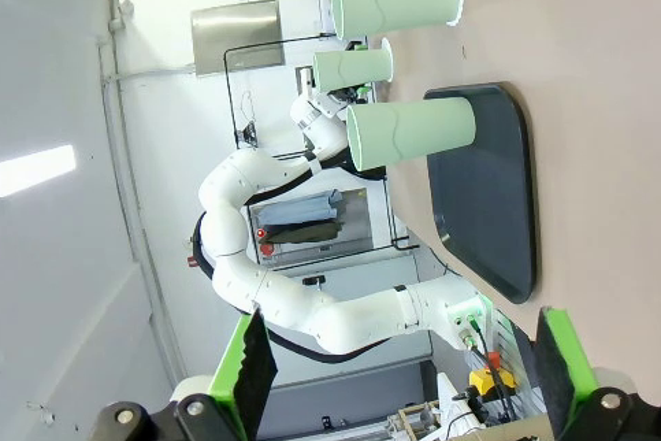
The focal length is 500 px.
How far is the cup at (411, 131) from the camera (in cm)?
63.6
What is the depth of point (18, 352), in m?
1.876
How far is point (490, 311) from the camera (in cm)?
106.3
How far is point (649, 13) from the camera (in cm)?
30.4
